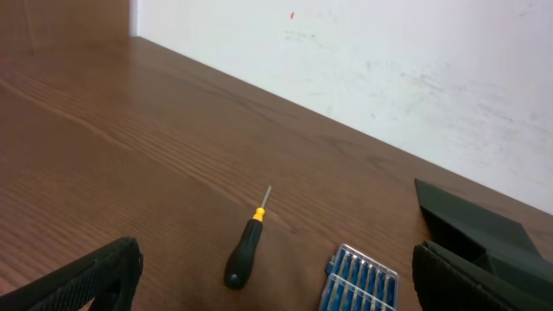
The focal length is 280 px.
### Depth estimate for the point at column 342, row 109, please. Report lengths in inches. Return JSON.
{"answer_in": 23.2}

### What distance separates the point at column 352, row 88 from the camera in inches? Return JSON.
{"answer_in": 22.1}

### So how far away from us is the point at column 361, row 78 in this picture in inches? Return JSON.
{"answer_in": 21.5}

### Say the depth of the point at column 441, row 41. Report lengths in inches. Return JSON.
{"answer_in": 18.8}

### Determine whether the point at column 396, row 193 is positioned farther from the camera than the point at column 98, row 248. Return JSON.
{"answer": true}

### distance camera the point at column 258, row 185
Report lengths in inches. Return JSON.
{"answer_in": 14.8}

